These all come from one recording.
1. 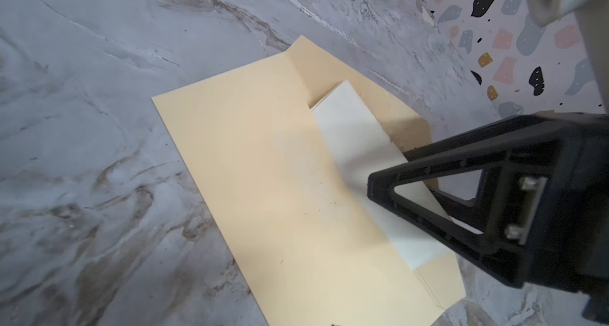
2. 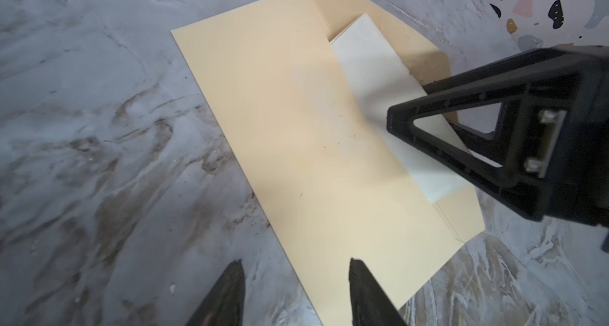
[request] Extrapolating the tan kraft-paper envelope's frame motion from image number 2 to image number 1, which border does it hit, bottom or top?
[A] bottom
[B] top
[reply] A
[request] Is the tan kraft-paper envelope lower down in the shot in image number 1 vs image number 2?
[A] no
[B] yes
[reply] B
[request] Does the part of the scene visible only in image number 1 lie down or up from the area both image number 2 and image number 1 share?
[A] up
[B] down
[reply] A
